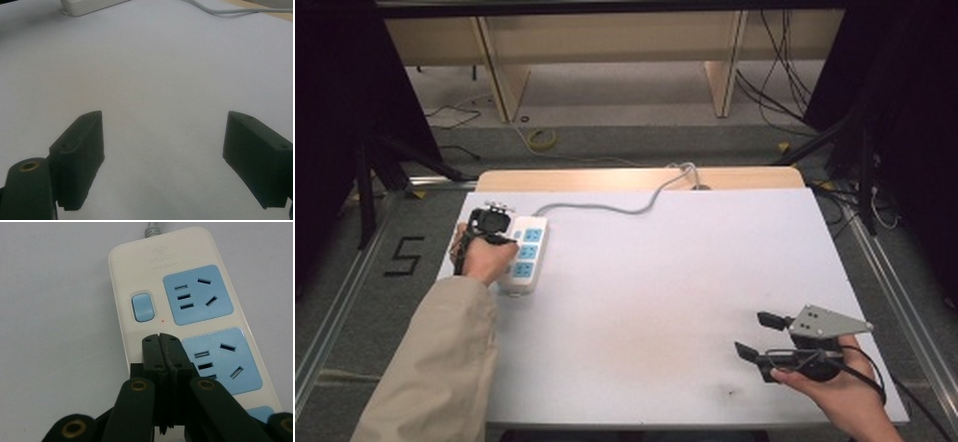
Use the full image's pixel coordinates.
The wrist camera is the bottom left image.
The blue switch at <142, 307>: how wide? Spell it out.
One centimetre.

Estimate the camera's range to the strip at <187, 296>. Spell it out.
Twelve centimetres.

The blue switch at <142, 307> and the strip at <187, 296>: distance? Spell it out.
Three centimetres.

